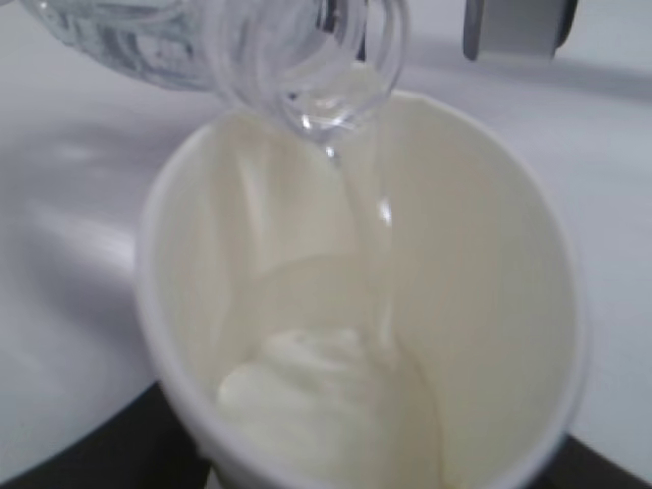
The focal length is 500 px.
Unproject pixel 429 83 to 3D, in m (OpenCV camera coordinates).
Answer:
(0.069, -0.096, 0.334)

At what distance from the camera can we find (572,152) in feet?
0.89

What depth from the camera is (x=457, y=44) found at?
0.39m

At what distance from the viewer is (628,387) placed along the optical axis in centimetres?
16.1

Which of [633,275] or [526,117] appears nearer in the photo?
[633,275]

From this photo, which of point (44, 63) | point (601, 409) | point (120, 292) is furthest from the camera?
point (44, 63)

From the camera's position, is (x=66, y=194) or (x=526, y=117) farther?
(x=526, y=117)

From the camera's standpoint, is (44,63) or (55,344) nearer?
(55,344)

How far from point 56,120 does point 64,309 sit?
0.15 meters

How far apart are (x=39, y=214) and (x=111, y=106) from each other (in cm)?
10.0

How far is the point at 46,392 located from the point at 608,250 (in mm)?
215

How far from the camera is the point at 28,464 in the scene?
0.452ft

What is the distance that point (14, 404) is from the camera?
0.496ft

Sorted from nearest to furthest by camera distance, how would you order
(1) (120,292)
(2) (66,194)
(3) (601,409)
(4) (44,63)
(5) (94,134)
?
(3) (601,409), (1) (120,292), (2) (66,194), (5) (94,134), (4) (44,63)

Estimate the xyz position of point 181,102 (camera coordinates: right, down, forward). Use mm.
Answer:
(-87, -76, 303)

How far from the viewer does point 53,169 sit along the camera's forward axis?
245 mm

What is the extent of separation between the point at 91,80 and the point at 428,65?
0.736 ft

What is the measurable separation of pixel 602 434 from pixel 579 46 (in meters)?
0.33

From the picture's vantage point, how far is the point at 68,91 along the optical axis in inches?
12.09

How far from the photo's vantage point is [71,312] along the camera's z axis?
179 millimetres

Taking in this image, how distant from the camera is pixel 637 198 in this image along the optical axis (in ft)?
0.79

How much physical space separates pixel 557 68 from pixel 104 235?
314 mm

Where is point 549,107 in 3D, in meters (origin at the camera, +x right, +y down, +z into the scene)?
(0.137, -0.074, 0.309)
